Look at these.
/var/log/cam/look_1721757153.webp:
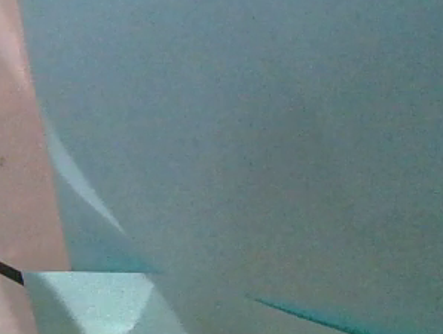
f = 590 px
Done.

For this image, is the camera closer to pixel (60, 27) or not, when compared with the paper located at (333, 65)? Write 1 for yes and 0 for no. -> 0
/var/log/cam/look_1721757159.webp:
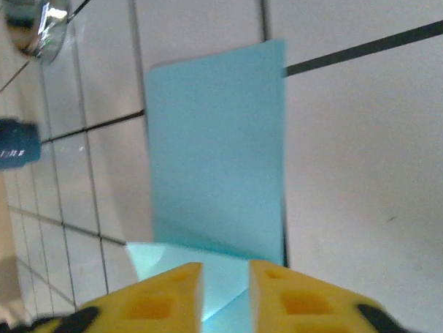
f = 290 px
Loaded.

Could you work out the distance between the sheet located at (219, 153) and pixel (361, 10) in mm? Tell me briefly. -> Straight-line distance, the sheet located at (219, 153) to pixel (361, 10): 86 mm.
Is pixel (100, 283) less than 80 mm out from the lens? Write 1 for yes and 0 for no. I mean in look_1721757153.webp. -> 0
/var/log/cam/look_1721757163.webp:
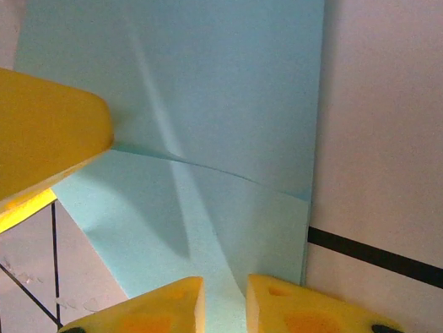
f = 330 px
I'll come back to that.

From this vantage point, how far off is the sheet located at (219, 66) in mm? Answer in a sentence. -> The z-distance from the camera to the sheet located at (219, 66) is 92 mm.
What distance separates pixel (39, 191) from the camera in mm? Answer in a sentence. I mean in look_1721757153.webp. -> Pixel (39, 191) sits 131 mm from the camera.
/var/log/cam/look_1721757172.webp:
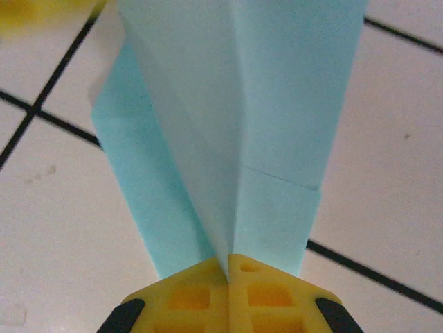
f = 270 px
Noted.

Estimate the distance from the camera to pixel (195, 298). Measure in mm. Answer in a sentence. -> The range from the camera to pixel (195, 298) is 71 mm.
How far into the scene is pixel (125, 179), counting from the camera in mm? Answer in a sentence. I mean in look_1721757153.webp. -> The photo places pixel (125, 179) at a depth of 105 mm.
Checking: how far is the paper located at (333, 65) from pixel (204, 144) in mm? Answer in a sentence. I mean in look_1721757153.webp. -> Taking depth into account, the paper located at (333, 65) and pixel (204, 144) are 26 mm apart.
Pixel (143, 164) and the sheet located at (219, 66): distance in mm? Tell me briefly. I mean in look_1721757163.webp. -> Straight-line distance, pixel (143, 164) to the sheet located at (219, 66): 44 mm.
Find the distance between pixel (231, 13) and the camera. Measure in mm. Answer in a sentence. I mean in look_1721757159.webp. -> Pixel (231, 13) has a depth from the camera of 137 mm.
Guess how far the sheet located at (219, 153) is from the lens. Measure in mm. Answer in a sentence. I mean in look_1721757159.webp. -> The camera sees the sheet located at (219, 153) at a depth of 153 mm.
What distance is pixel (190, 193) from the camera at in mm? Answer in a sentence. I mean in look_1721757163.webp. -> Along the camera's viewing axis, pixel (190, 193) is 104 mm out.
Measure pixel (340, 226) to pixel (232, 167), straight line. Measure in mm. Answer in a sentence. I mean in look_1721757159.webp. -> The estimated distance from pixel (232, 167) to pixel (340, 226) is 59 mm.
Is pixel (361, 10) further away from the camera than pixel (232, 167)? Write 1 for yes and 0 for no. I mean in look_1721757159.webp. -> 0
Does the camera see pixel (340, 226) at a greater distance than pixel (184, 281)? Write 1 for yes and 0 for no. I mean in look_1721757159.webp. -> 1
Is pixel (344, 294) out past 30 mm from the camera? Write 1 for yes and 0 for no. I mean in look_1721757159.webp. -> 1
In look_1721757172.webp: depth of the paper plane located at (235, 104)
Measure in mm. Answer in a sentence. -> The paper plane located at (235, 104) appears at a camera distance of 112 mm.
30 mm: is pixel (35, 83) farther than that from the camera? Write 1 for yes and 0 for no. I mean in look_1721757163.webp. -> 1
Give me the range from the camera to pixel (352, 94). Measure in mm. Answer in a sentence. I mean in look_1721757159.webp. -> The camera's distance to pixel (352, 94) comes out to 104 mm.
